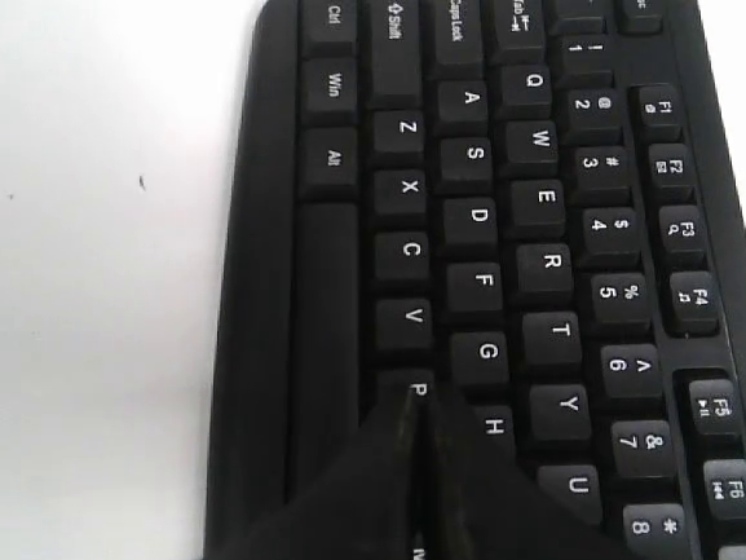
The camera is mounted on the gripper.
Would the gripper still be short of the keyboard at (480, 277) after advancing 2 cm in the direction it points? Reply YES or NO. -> YES
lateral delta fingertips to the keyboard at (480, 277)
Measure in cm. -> 1.7 to the right
